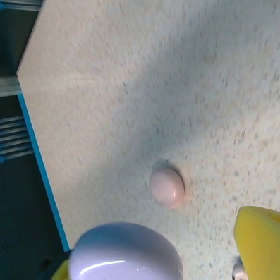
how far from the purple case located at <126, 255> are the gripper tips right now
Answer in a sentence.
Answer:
The distance separating the purple case located at <126, 255> from the fingertips is 2.1 centimetres.
